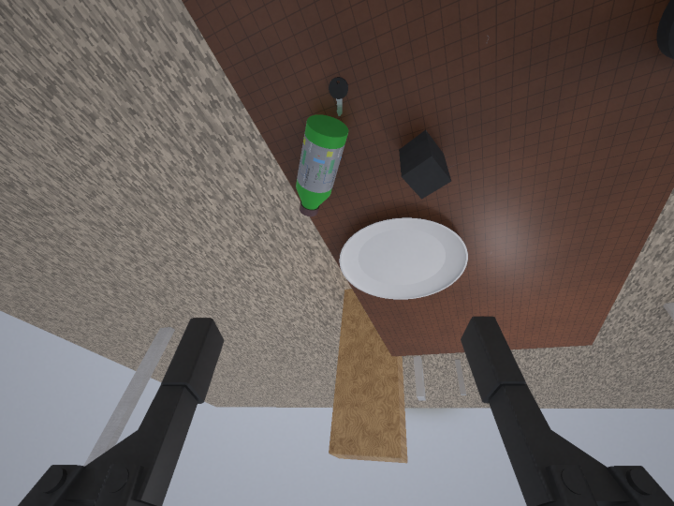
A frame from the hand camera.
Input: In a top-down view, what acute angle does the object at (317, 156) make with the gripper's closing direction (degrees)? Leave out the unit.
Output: 75
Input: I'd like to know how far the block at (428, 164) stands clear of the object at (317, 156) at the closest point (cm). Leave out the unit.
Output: 7.3
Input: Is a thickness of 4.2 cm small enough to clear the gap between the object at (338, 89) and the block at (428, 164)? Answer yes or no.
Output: Yes
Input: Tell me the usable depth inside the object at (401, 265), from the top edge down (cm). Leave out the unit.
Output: 1.3
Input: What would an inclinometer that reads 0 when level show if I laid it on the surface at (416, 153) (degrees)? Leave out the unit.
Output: 90
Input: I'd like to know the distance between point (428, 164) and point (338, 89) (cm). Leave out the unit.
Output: 13.7
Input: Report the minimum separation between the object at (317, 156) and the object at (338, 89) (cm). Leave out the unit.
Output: 0.5
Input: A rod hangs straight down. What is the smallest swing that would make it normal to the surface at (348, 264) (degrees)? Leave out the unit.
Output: 20
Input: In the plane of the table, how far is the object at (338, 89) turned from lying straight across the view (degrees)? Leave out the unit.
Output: 68
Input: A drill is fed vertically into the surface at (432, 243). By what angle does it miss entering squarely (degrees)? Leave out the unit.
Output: 0
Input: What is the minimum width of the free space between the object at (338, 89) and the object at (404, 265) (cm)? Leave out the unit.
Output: 17.2
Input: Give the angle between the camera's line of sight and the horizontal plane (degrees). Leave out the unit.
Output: 42
